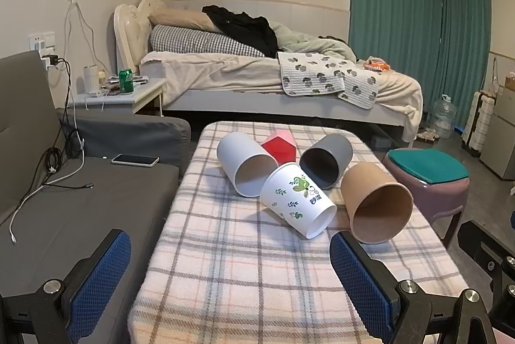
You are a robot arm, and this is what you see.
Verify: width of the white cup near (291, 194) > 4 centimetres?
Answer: Yes.
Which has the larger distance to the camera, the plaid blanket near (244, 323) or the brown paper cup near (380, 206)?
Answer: brown paper cup
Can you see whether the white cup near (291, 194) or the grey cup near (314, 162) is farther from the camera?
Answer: grey cup
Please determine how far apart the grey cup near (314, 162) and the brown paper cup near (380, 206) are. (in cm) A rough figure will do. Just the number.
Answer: 14
